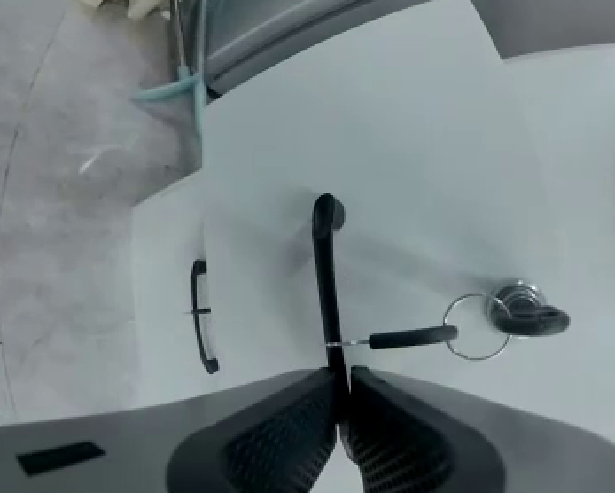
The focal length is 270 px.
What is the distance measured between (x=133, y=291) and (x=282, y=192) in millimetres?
322

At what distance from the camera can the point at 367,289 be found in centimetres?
11.8

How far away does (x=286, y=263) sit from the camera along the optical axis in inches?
5.38

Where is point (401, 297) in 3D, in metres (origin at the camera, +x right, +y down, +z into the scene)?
(0.041, 0.022, 0.112)

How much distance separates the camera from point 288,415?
74 millimetres

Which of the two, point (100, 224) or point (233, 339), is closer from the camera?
point (233, 339)

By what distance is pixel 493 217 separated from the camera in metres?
0.097

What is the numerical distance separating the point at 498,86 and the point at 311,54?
0.340 feet

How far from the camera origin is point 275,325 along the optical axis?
13.9cm

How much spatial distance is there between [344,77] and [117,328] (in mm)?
392

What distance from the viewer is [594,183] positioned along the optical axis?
10.5 centimetres

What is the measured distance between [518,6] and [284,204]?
0.561 metres

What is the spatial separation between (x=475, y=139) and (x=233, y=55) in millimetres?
491

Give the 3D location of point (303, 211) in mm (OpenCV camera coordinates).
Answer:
(-2, -17, 133)

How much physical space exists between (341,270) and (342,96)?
89 mm

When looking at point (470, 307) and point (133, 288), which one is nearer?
point (470, 307)

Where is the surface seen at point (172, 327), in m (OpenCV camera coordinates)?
(-0.156, 0.093, 0.295)

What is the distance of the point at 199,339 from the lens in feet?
0.794

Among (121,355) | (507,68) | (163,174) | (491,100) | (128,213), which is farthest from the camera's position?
(163,174)

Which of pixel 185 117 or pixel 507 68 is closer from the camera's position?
pixel 507 68

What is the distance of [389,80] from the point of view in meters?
0.116

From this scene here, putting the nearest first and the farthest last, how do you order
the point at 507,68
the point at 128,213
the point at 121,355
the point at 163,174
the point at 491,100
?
the point at 491,100 → the point at 507,68 → the point at 121,355 → the point at 128,213 → the point at 163,174

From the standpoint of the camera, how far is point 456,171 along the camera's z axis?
10.4 cm
